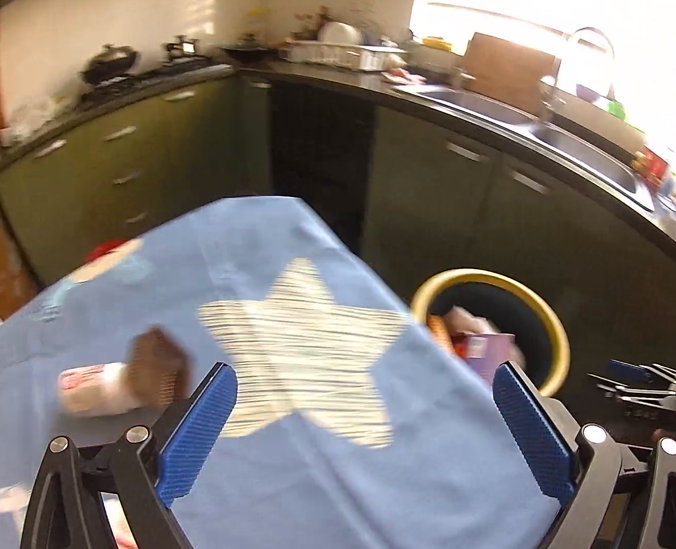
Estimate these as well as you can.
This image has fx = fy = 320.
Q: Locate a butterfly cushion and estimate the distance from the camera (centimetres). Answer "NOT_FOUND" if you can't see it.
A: NOT_FOUND
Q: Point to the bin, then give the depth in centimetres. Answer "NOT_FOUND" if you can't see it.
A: (556, 331), 39.0 cm
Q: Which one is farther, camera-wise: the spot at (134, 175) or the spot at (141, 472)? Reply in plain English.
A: The spot at (134, 175) is more distant.
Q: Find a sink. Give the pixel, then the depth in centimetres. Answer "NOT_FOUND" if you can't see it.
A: (587, 156), 69.5 cm
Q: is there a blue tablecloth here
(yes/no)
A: Yes.
